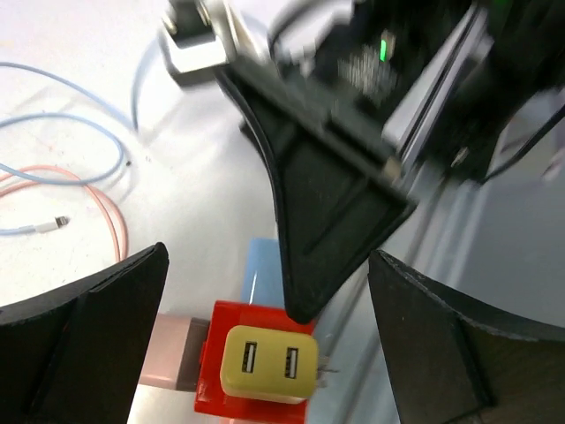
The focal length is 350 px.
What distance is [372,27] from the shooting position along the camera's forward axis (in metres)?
0.179

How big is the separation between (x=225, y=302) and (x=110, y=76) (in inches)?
10.32

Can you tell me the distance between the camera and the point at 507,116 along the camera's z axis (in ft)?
1.129

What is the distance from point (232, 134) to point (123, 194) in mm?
112

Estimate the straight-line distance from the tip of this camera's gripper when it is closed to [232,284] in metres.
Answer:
0.125

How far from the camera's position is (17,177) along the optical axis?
0.889 feet

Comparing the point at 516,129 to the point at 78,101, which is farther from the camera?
the point at 516,129

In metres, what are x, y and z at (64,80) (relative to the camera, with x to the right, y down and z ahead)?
(-0.203, -0.125, 0.320)

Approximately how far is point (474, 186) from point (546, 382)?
33.4 cm

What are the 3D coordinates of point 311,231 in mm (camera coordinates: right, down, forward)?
(14, 8, 164)

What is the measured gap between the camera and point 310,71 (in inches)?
7.38

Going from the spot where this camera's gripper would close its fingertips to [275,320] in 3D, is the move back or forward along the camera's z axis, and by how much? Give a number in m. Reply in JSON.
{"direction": "forward", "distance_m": 0.046}

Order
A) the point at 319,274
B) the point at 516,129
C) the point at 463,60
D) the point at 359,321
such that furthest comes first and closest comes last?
the point at 463,60
the point at 516,129
the point at 359,321
the point at 319,274

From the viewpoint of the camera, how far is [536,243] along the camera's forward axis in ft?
1.069

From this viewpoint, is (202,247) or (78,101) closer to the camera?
(202,247)

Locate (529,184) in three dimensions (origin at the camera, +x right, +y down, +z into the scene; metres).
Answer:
(0.260, -0.032, 0.358)

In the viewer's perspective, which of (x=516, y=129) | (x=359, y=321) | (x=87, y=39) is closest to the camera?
(x=359, y=321)

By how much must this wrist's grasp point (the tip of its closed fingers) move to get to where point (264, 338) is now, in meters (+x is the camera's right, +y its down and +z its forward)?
(-0.001, 0.037, 0.001)

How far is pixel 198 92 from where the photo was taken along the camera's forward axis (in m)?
0.341

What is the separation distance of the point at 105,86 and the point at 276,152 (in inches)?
10.31

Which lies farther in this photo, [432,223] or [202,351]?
[432,223]

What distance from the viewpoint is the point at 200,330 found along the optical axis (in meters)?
0.211

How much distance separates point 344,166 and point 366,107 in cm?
4.2

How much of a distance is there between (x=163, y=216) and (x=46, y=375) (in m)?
0.212

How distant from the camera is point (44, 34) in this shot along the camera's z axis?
341 millimetres

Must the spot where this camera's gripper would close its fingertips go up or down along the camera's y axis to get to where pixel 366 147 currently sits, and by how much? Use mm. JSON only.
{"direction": "up", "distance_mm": 48}

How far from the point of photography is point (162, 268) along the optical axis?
145 mm
